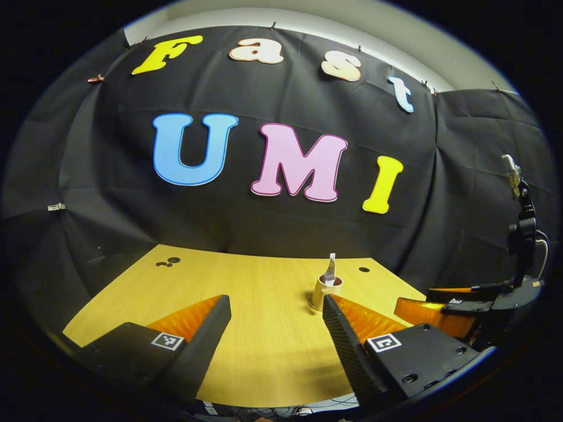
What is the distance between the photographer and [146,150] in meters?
0.548

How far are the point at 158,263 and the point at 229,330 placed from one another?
1.355ft

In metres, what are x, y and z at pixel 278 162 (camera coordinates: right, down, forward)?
(-0.009, -0.204, 0.666)

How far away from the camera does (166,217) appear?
0.662 metres

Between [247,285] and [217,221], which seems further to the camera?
[217,221]

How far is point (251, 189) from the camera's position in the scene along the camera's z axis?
2.247 feet

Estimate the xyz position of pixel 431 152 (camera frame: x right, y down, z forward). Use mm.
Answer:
(843, -380, 756)

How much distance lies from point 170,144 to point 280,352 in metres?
0.788

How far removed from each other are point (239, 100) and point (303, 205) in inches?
20.70

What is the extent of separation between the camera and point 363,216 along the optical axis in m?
0.804

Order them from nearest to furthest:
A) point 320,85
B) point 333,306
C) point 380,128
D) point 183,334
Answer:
point 183,334, point 333,306, point 320,85, point 380,128

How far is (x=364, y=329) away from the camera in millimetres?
82

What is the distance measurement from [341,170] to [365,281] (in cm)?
51.4

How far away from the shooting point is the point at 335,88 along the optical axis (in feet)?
1.964

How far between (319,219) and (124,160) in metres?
0.872

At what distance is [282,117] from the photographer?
2.019 ft

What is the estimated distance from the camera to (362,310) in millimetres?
106

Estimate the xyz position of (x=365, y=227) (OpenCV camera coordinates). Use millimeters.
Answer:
(400, 88, 827)

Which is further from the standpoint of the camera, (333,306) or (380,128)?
(380,128)

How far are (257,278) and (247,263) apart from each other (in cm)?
11.5

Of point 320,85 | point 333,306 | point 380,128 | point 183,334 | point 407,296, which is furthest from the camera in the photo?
point 380,128

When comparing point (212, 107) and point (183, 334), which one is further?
point (212, 107)

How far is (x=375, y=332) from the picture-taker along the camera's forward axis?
0.075m
